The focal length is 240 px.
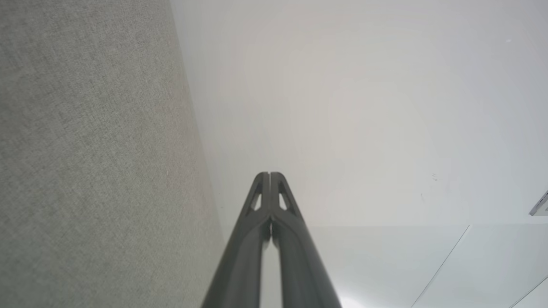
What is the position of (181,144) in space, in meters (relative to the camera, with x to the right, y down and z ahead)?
(-0.125, -0.013, 0.318)

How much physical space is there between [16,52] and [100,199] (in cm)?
10.8

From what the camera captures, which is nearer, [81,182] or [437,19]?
[81,182]

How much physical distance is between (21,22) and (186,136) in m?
0.226

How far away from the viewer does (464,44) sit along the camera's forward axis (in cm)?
44.1

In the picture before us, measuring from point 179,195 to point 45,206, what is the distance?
174mm

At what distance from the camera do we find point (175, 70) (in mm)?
308

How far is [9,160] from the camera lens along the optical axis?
114mm

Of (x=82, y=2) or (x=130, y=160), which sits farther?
(x=130, y=160)

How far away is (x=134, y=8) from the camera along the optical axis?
8.47 inches

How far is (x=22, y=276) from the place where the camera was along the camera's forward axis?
4.80 inches

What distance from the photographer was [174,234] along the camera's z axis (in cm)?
29.2

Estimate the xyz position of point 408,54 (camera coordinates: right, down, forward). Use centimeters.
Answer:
(26.9, -20.0, 45.5)

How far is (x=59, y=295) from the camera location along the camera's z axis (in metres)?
0.144

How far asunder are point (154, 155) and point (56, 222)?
0.113m

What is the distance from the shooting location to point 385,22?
1.404 feet

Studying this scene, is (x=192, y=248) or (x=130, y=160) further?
(x=192, y=248)

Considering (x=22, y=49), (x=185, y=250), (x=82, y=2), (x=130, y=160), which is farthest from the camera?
(x=185, y=250)

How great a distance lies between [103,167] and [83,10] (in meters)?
0.115

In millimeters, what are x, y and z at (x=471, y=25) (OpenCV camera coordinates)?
(378, -246, 421)

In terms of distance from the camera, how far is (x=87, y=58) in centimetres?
16.1

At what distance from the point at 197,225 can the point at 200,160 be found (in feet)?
0.336

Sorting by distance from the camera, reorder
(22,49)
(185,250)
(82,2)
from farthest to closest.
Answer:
(185,250)
(82,2)
(22,49)
